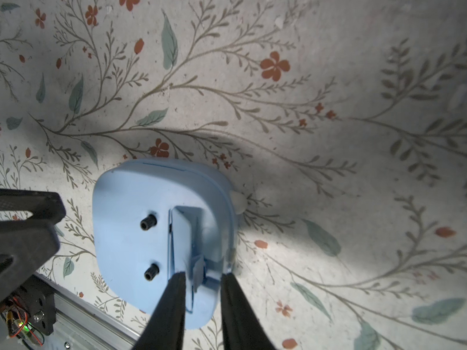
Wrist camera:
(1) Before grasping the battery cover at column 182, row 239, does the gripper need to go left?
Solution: Yes
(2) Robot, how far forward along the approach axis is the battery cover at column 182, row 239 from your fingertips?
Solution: 0.014 meters
